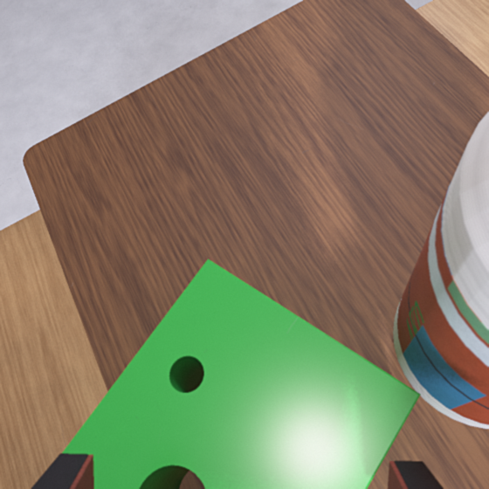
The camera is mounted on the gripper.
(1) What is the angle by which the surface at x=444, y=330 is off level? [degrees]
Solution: About 90°
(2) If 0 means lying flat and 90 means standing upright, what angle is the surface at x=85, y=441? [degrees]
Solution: About 0°
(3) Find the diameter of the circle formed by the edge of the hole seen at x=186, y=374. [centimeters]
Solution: About 1.2 cm
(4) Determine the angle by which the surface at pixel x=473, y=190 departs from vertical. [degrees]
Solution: About 32°
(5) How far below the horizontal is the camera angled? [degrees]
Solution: About 64°
